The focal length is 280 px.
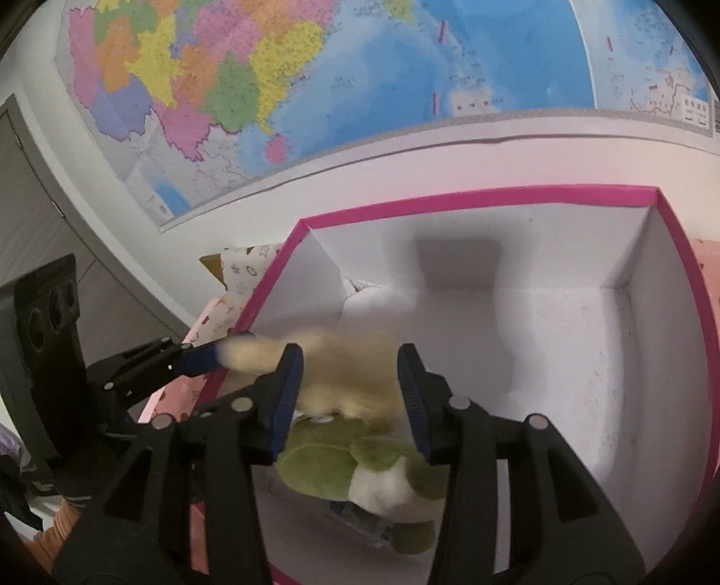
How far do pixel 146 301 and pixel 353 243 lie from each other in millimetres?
1344

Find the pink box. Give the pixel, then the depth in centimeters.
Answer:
(495, 195), 15.2 centimeters

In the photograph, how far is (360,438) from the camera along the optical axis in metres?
0.14

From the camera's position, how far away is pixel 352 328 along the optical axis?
0.900 feet

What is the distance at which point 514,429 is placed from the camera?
6.2 centimetres

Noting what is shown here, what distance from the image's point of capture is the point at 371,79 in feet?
0.52

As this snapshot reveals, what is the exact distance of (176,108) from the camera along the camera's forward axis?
0.24m

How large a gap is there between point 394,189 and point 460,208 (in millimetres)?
77

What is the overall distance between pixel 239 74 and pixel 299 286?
0.21m

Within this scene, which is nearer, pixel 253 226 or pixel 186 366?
pixel 186 366

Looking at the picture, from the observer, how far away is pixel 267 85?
0.19 meters

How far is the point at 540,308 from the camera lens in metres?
0.19

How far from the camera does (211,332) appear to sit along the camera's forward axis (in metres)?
0.40

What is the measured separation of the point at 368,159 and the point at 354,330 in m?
0.16

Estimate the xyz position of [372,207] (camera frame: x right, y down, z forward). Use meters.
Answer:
(0.018, -0.056, 0.203)

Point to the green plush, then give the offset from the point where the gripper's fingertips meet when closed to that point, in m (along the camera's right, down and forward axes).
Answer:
(360, 468), offset (0.005, 0.067, -0.001)

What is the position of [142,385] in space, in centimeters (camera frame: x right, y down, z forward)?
(-12.8, 6.4, 12.7)

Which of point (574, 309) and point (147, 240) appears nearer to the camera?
point (574, 309)

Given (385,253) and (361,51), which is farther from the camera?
(385,253)

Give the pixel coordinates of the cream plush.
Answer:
(341,383)
